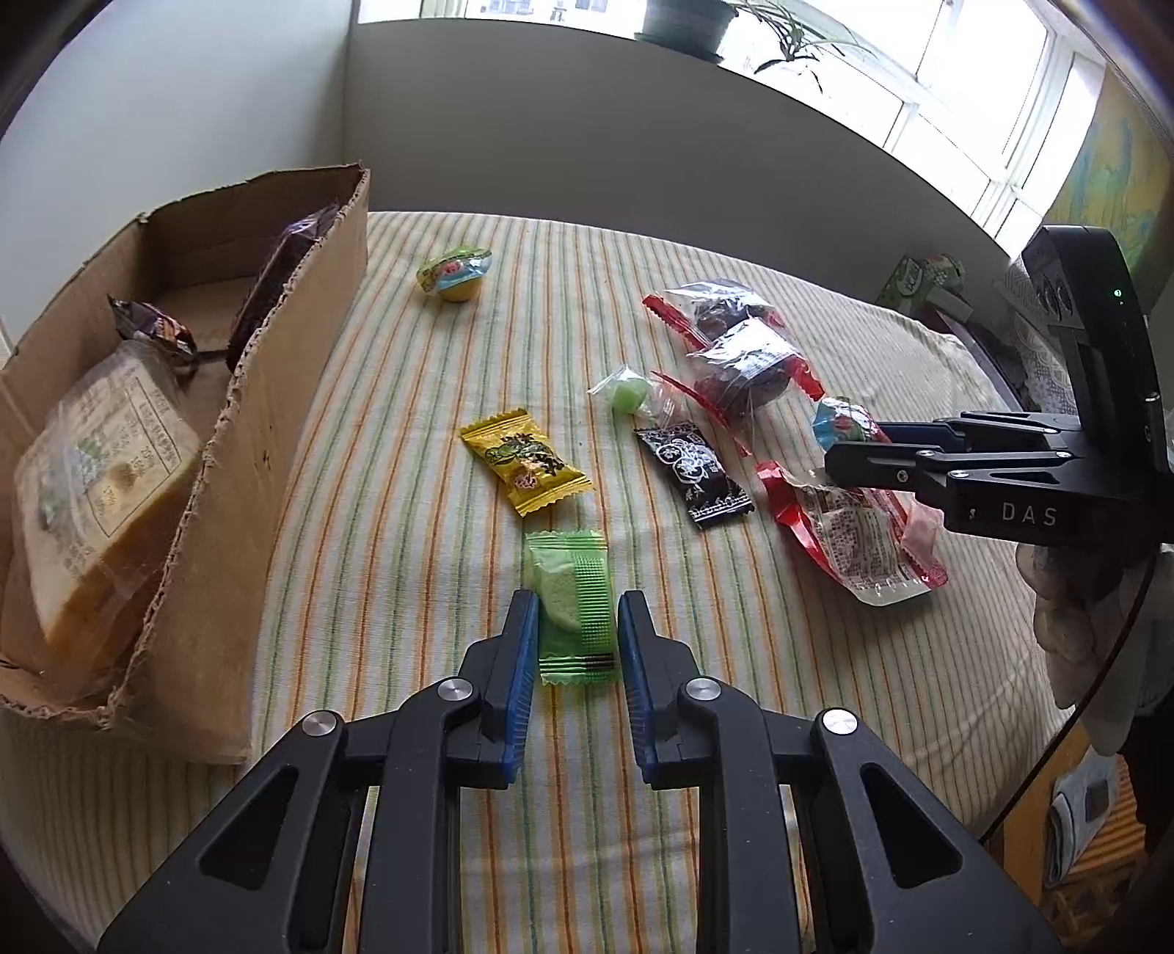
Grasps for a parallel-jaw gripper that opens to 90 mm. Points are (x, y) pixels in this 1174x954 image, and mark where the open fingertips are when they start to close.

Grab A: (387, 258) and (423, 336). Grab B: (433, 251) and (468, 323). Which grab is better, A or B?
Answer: B

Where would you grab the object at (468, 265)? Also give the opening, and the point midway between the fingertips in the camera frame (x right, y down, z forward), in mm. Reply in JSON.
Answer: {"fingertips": [[431, 252], [494, 320]], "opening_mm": 81, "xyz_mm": [-62, -108, 212]}

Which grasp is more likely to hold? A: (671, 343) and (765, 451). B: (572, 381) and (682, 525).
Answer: A

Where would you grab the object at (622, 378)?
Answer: [[699, 337], [770, 443]]

